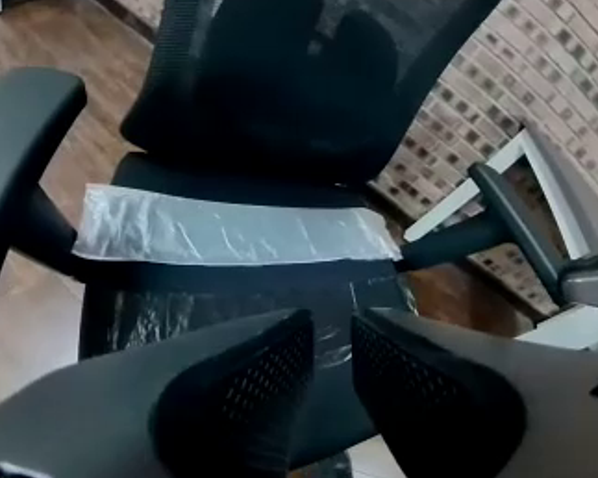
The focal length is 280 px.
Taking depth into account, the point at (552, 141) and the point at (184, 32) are 1143 mm apart.
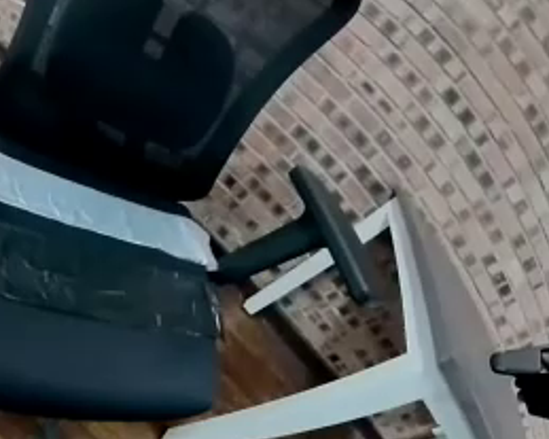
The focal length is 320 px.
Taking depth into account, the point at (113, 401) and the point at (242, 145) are 986 mm apart.
